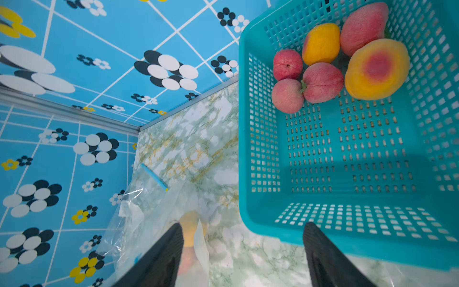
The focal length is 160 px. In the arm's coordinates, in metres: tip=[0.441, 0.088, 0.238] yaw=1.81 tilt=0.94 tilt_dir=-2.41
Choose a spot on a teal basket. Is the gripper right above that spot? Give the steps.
Teal basket: at (244, 149)
Spot straight below the gripper: (303, 213)
Error right in the image ≈ -0.072 m
Error up in the image ≈ 0.089 m
Image right, in the arm's axes = (cos(yaw), sin(yaw)) = (cos(1.81), sin(1.81)) = (-0.237, 0.972)
Image up, in the arm's axes = (-sin(yaw), cos(yaw)) = (-0.972, -0.237)
Move = error right × image right + error up × image up = -0.072 × (-0.237, 0.972) + 0.089 × (-0.972, -0.237) = (-0.069, -0.091) m
Goal = tip + move = (0.441, 0.088) + (-0.069, -0.091) = (0.372, -0.003) m
Length of the move = √((-0.069)² + (-0.091)²) = 0.114 m
Lined up (within 0.02 m)? 0.114 ≥ 0.02, so no
